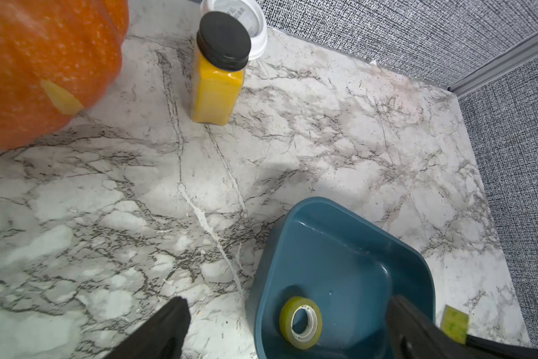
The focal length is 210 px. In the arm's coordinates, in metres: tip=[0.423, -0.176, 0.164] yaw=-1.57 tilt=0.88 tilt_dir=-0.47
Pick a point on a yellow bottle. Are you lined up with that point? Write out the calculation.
Yellow bottle: pixel (223, 37)
Spot straight below the gripper: (214, 275)
Gap right in the image ≈ -0.030 m (as if seen from straight overhead; perspective puts the point's pixel right of the landing spot)
Gap up in the image ≈ 0.173 m
Image right, in the arm's axes = (cos(yaw), sin(yaw)) = (cos(-1.57), sin(-1.57)) = (0.001, -1.000)
Image up, in the arm's axes = (-sin(yaw), cos(yaw)) = (1.000, 0.001)
Move = gap right × image right + gap up × image up = -0.030 × (0.001, -1.000) + 0.173 × (1.000, 0.001) = (0.173, 0.030) m
Goal = tip + move = (0.423, -0.176) + (0.173, 0.030) = (0.596, -0.146) m
Distance to move = √(0.173² + 0.030²) = 0.176 m
Lined up (within 0.02 m)? 0.176 ≥ 0.02, so no
